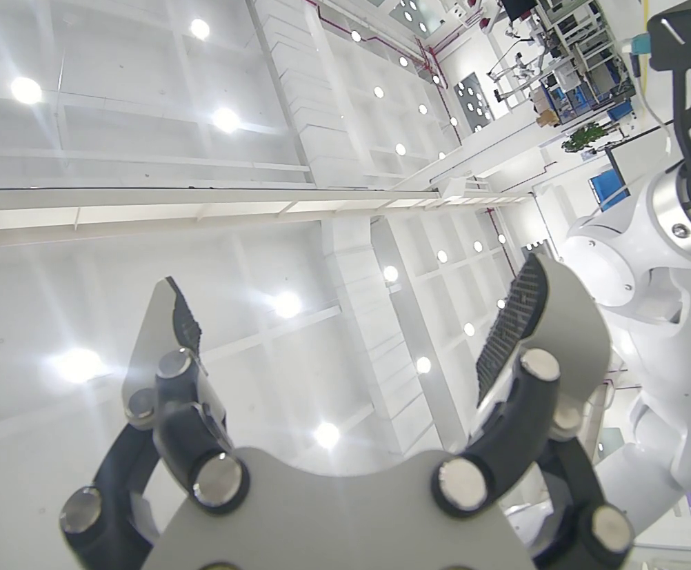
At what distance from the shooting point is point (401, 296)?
4657 millimetres

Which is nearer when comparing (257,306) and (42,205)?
(42,205)

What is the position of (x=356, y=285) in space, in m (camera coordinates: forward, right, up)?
(3.885, 0.143, 0.011)

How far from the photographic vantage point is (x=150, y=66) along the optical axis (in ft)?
9.75

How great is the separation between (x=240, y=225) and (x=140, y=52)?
80.32 inches

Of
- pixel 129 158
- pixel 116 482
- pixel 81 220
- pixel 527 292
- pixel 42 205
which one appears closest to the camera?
pixel 116 482

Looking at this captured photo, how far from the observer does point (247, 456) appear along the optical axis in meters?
0.06

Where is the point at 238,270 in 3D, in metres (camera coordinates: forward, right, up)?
(3.219, -1.036, 0.154)

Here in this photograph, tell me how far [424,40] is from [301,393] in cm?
679.3

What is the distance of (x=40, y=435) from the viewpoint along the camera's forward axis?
2.11 meters

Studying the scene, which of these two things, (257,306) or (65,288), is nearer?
(65,288)

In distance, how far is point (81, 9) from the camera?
259.3 centimetres

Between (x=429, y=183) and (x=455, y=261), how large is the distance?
1413mm

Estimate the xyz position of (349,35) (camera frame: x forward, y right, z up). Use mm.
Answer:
(5080, 105, 4137)

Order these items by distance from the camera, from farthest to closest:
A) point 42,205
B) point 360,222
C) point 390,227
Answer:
point 390,227 > point 360,222 > point 42,205

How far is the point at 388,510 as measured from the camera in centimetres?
5.8

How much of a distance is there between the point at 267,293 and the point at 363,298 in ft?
3.77

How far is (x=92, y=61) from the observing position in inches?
102.94

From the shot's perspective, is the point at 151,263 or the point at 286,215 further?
the point at 286,215

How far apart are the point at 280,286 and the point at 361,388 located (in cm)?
146.2

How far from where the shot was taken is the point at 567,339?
8.5 cm

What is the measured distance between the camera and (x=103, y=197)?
7.509ft

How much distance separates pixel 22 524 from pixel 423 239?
510.0cm
